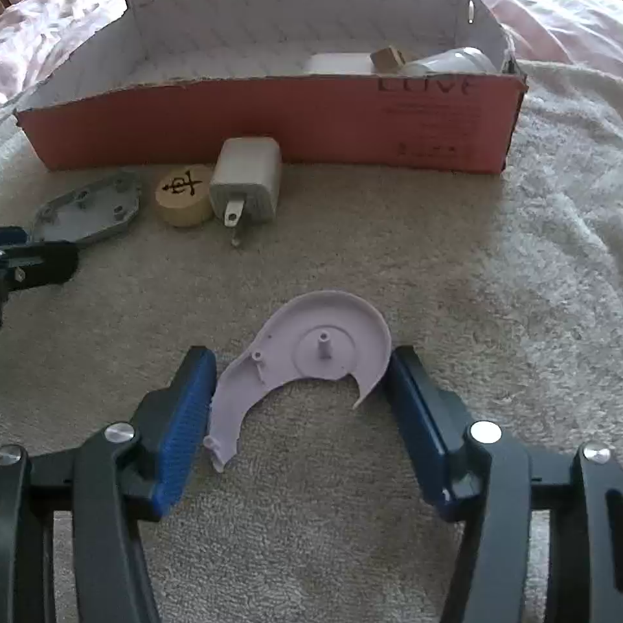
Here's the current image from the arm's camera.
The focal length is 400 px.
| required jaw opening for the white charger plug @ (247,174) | 2.7 centimetres. |
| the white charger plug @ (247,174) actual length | 4.6 centimetres. |
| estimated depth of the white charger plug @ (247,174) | 15.2 centimetres. |
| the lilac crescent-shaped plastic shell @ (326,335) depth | 12.5 centimetres. |
